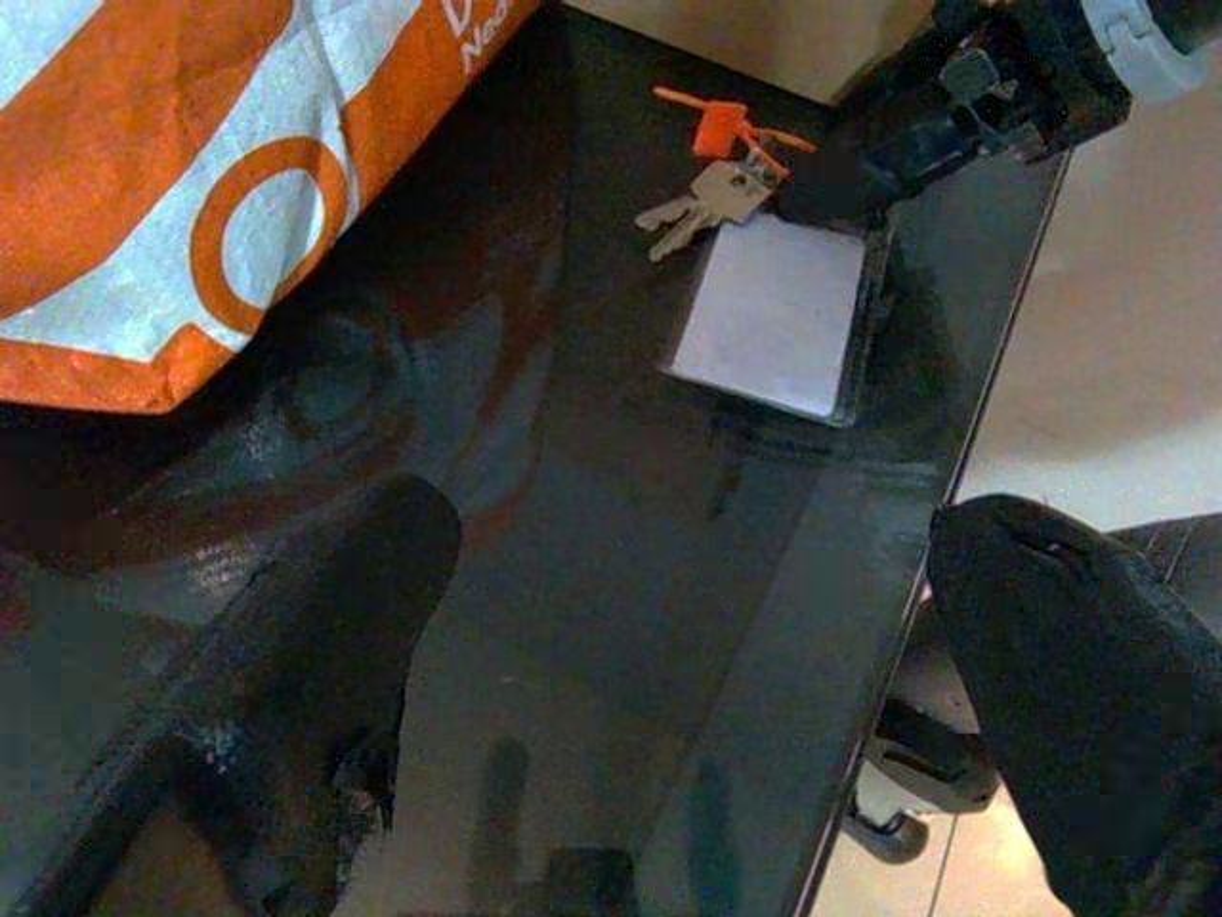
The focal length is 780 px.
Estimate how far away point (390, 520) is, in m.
0.09
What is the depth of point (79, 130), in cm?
15.6
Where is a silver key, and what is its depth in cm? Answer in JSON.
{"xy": [732, 190], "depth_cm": 27.5}
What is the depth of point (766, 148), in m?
0.28
